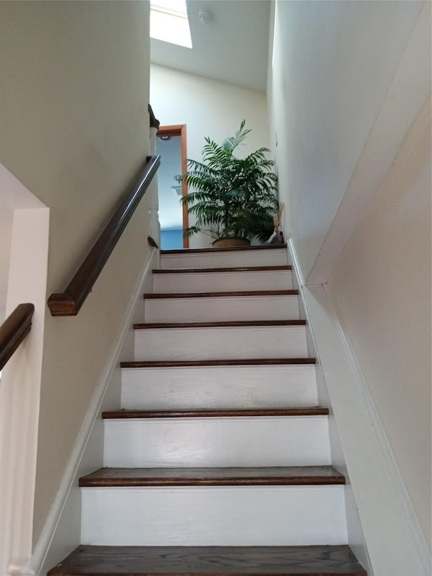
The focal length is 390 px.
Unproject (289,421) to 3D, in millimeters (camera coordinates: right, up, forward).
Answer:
(280, -507, 1495)

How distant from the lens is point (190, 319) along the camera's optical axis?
2229 mm

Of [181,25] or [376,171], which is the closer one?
[376,171]

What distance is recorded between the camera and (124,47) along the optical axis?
2023 millimetres

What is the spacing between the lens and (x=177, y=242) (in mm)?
7562

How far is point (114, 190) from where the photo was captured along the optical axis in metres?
1.84

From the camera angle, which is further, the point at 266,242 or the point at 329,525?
the point at 266,242

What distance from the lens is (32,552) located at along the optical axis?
1026 millimetres

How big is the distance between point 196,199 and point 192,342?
243cm

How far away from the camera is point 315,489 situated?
1263 mm

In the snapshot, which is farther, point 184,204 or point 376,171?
point 184,204

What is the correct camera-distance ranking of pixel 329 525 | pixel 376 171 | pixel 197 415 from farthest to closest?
pixel 197 415, pixel 329 525, pixel 376 171

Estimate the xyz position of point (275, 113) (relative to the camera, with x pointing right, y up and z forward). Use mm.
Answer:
(504, 1476, 3326)

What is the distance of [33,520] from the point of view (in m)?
1.04

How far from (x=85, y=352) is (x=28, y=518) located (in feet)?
1.78

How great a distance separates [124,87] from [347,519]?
212 centimetres

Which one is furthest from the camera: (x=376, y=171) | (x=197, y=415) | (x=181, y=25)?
(x=181, y=25)

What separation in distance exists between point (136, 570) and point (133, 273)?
1.38 metres

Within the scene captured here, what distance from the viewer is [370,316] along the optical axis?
4.28 feet

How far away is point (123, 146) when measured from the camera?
2.02m

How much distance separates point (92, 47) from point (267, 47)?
2.90 meters

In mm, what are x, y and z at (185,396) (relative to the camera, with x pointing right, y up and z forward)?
(-134, -470, 1715)

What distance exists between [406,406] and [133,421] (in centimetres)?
98
